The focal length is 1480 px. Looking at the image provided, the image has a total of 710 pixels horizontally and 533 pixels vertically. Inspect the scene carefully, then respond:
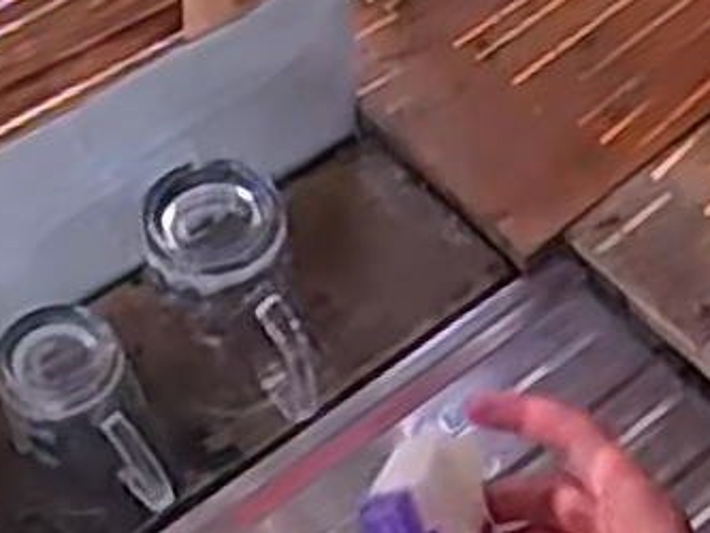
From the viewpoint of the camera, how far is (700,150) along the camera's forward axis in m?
0.827

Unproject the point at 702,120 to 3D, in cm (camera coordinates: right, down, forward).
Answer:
(20.1, -8.5, 83.8)

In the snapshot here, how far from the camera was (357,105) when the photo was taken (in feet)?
2.843

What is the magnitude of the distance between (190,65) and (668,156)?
27.4 cm

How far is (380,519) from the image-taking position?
465mm

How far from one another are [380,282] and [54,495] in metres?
0.204

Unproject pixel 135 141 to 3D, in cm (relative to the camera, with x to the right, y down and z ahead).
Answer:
(-10.7, -6.2, 74.5)

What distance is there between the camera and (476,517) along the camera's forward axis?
20.14 inches

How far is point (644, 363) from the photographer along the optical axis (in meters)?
0.790

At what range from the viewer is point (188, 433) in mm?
768

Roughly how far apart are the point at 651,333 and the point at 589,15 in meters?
0.211

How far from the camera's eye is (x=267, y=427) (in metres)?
0.755

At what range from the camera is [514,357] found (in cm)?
80.4

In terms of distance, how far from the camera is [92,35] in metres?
0.844

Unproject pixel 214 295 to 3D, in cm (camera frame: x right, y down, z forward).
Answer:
(-6.3, 1.3, 67.6)
